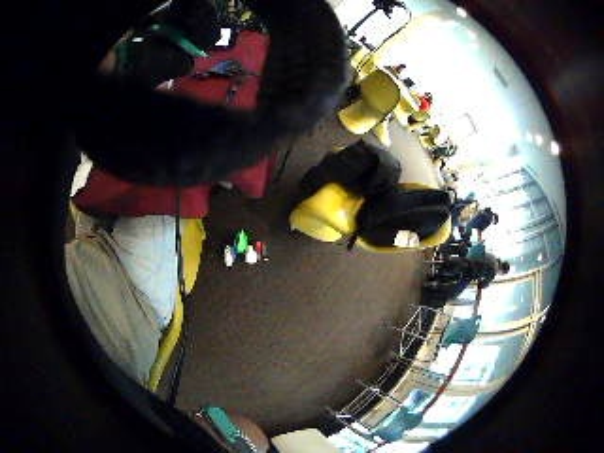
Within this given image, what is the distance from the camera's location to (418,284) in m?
1.634

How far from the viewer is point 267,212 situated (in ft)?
3.282

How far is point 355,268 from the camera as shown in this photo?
1.223 metres

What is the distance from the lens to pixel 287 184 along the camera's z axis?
1107mm

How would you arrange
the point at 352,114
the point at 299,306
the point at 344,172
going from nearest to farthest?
the point at 344,172 → the point at 299,306 → the point at 352,114

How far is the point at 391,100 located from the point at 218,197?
1724 mm

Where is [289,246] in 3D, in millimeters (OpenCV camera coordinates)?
(-122, 205, 1023)

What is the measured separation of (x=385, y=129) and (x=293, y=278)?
2304 millimetres

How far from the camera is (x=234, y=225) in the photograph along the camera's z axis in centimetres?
89.7

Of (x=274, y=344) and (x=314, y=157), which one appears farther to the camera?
(x=314, y=157)

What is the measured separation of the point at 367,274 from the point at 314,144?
137.3 centimetres

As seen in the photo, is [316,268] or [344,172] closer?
[344,172]

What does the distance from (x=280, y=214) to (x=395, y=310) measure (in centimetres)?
175.9

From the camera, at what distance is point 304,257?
1.052 meters

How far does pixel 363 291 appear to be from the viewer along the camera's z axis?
1.214 metres

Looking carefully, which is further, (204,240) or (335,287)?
(335,287)

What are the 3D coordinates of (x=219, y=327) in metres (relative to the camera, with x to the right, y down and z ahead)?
(-0.592, 0.750, 0.716)

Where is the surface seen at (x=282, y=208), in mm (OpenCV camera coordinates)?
(-180, -71, 1051)

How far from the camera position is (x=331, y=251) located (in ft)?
3.780

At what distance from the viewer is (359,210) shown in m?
0.763

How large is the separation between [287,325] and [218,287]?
1.874 feet

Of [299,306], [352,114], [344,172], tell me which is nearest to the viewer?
[344,172]

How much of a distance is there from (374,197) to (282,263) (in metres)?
0.739
